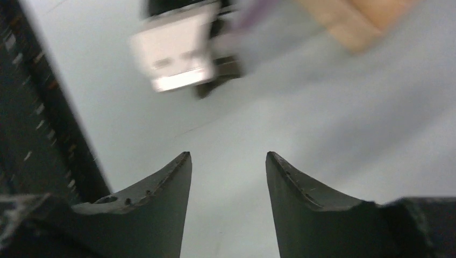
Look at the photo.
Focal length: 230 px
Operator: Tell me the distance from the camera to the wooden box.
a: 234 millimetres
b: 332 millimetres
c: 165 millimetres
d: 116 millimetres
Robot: b
